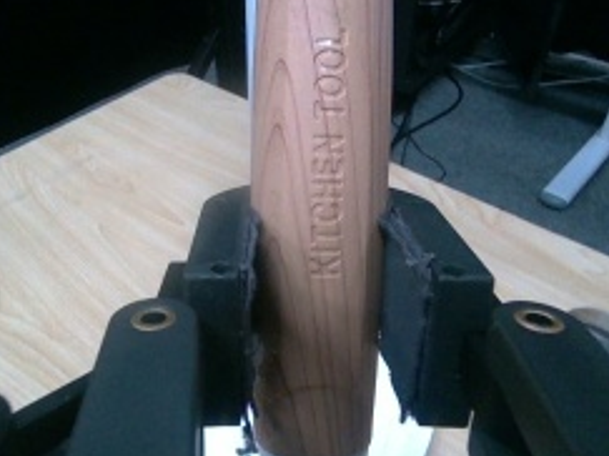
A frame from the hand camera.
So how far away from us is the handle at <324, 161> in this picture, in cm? 8.8 cm
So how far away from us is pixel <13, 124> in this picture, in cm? 130.1 cm
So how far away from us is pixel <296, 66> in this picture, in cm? 8.6 cm
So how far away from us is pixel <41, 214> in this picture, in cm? 49.0 cm
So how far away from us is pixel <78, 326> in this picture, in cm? 39.7 cm
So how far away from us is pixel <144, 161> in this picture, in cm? 55.2 cm
